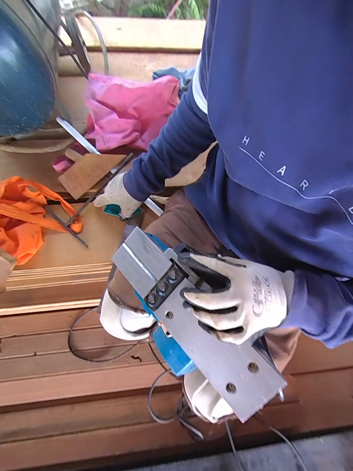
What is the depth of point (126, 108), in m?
0.51
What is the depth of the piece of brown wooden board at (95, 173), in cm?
56.4
